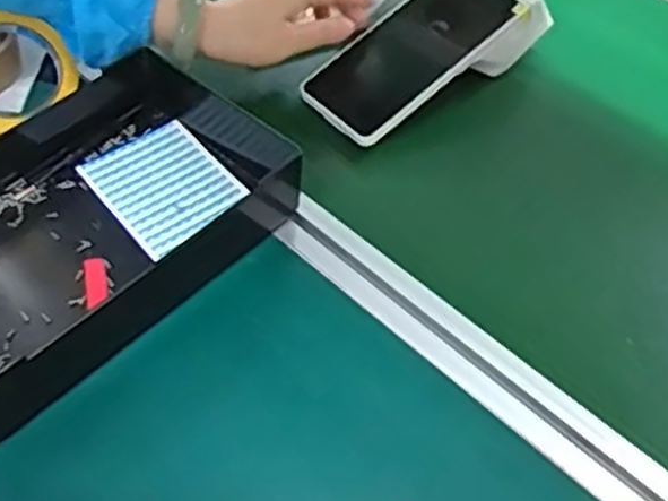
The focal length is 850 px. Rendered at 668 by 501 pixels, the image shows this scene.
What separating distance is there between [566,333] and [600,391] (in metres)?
0.05

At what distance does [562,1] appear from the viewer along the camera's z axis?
99.3 centimetres

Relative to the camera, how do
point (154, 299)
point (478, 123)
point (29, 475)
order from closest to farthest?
point (29, 475) < point (154, 299) < point (478, 123)

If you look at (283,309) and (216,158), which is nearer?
(283,309)

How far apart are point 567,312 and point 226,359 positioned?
0.24 m

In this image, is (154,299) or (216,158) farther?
(216,158)

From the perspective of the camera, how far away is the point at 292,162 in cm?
53.4

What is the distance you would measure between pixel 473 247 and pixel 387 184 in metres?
0.08

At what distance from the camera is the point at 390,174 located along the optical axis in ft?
2.07

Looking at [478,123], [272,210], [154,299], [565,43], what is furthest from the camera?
[565,43]

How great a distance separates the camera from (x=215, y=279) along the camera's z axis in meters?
0.54

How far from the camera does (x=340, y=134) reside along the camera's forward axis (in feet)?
2.10

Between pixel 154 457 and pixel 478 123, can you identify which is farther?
pixel 478 123

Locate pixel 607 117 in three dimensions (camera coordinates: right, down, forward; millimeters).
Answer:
(255, -125, 822)

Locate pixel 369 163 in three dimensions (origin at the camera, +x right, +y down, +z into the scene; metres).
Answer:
(0.025, -0.064, 0.631)

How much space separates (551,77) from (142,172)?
40.6cm

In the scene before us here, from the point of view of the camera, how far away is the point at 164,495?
46.0 cm

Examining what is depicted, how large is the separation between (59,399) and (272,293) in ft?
0.47

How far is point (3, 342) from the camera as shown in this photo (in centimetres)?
49.2

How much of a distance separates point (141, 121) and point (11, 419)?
249mm

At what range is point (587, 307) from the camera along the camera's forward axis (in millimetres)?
600

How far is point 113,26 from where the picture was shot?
59.8 cm

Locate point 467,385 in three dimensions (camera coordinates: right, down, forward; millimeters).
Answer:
(77, 79, 501)
